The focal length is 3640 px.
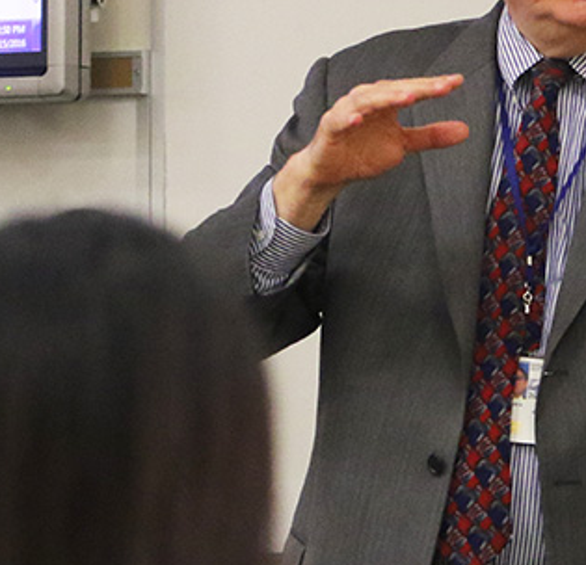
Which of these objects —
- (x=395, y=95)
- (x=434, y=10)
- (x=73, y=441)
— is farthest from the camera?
(x=434, y=10)

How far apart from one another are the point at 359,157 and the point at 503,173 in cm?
45

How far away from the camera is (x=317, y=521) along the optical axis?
470 centimetres

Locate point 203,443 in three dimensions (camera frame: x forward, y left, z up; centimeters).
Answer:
(190, 5, -8)

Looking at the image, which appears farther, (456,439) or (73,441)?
(456,439)

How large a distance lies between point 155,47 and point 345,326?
2.69 meters

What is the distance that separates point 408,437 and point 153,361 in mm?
2658

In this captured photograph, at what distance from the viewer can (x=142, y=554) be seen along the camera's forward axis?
1.85 meters

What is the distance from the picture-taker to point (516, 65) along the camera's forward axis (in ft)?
15.7

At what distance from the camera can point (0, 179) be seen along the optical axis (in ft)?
24.6

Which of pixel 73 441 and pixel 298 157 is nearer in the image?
pixel 73 441

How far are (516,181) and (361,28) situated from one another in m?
2.62

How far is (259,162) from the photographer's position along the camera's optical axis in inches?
288

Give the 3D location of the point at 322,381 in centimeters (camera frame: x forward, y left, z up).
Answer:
(480, -4, -13)

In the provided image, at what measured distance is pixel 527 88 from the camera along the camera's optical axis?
477cm

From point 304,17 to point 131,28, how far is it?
0.35m

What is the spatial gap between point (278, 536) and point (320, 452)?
274cm

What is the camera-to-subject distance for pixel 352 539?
4593 mm

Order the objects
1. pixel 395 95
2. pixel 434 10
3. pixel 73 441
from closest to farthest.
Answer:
1. pixel 73 441
2. pixel 395 95
3. pixel 434 10

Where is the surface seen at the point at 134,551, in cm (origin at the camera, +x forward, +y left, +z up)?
(185, 8, -14)

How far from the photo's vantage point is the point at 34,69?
286 inches

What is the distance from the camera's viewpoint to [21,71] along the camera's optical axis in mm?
7282

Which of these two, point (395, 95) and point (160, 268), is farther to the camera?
point (395, 95)
